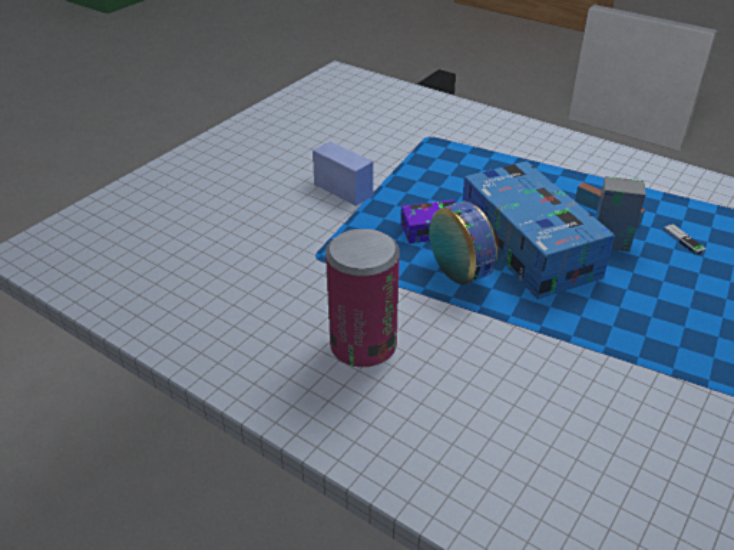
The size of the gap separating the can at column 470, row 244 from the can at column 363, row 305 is 96 mm.
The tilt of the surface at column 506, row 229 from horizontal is 89°.
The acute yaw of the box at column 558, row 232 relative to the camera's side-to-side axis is 66°.
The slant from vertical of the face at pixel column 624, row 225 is 0°.
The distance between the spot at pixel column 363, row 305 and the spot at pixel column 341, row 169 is 297 mm.
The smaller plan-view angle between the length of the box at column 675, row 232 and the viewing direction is 25°.
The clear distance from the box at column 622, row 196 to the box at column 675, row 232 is 46 mm.
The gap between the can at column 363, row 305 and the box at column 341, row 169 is 212 mm.
